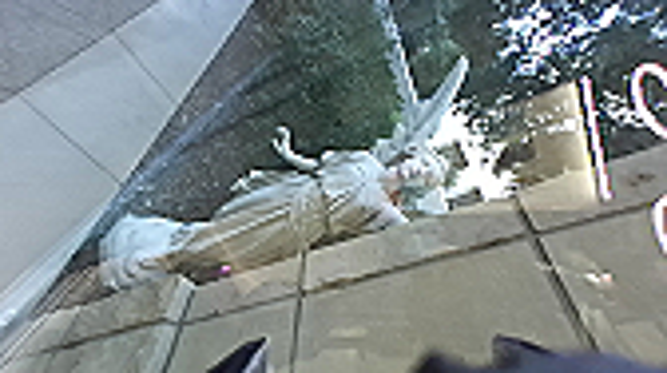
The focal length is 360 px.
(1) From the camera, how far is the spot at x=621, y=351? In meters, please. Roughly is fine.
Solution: 0.34
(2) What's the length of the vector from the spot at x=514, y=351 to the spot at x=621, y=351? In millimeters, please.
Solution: 287
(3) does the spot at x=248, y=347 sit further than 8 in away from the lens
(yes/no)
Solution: no
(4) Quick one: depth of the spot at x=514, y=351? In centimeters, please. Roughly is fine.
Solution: 14
